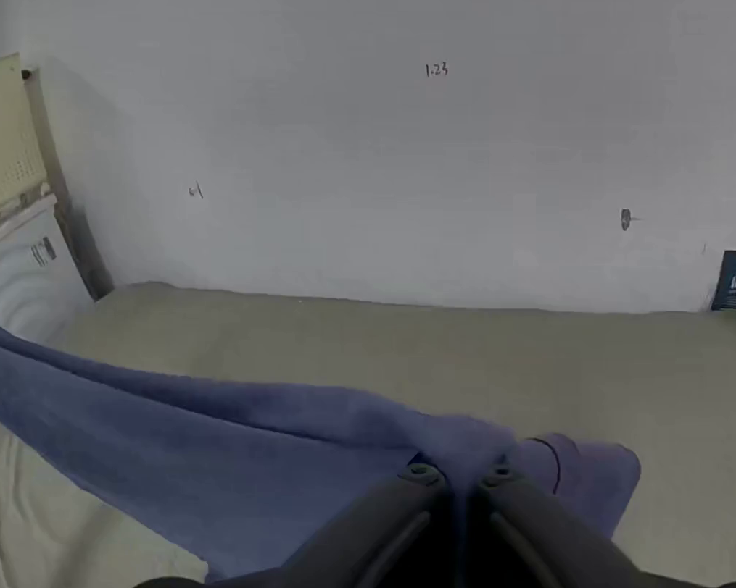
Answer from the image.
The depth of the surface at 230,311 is 99 cm.
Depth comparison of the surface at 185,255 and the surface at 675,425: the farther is the surface at 185,255.
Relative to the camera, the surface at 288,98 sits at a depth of 76 cm.
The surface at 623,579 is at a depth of 5 cm.
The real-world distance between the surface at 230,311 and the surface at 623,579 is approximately 101 cm.
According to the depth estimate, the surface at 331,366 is 74 cm from the camera.
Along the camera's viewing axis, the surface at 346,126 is 74 cm out.
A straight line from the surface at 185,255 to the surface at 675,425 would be 120 cm long.
